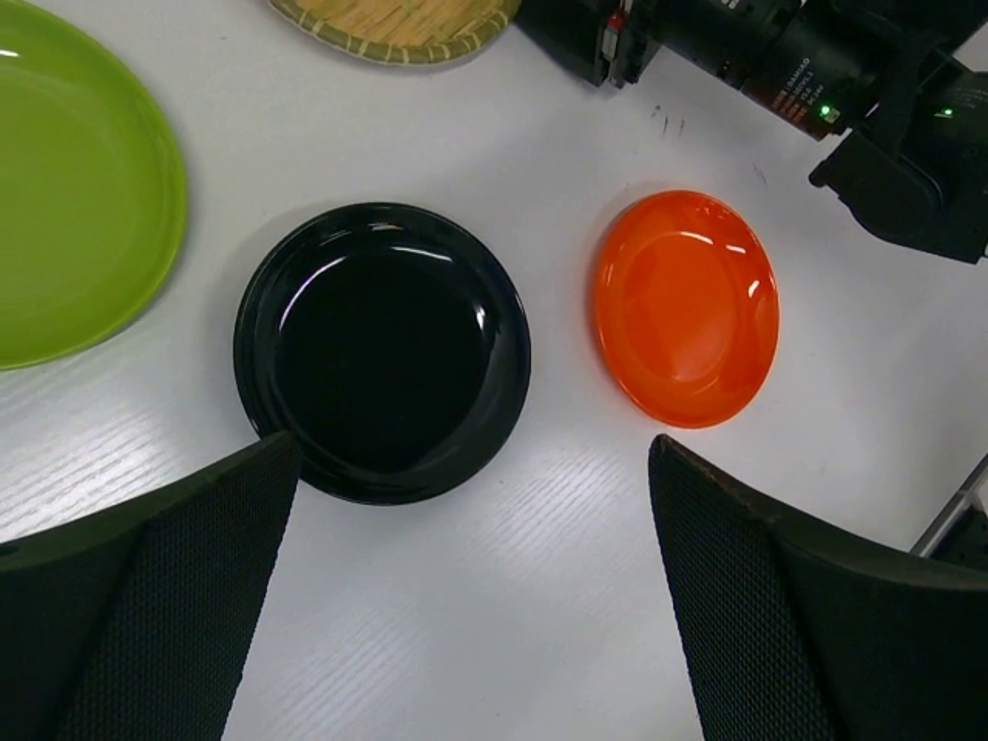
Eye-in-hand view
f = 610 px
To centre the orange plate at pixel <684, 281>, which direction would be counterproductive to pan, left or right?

left

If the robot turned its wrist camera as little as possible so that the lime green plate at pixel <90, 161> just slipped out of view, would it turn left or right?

right

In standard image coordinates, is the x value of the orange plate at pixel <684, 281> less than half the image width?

no

